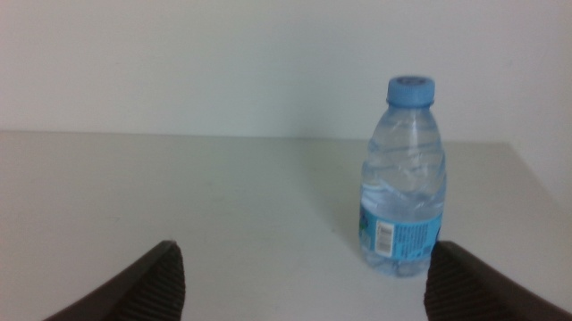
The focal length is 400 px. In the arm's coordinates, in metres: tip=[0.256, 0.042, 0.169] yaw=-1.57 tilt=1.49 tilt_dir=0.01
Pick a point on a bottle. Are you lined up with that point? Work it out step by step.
Bottle: pixel (404, 176)
Going straight down, the gripper lands: below the image
Offset right in the image: about 0.075 m
Offset up in the image: about 0.163 m
Image right, in the arm's axes = (cos(yaw), sin(yaw)) = (cos(-1.57), sin(-1.57)) = (0.001, -1.000)
Image up, in the arm's axes = (-sin(yaw), cos(yaw)) = (1.000, 0.001)
Move = offset right * image right + offset up * image up = 0.075 * (0.001, -1.000) + 0.163 * (1.000, 0.001) = (0.163, -0.075) m
Goal = tip + move = (0.256, 0.042) + (0.163, -0.075) = (0.419, -0.033) m
Distance to move = sqrt(0.163^2 + (-0.075)^2) = 0.179 m
Lined up (within 0.02 m)? 0.179 >= 0.02, so no
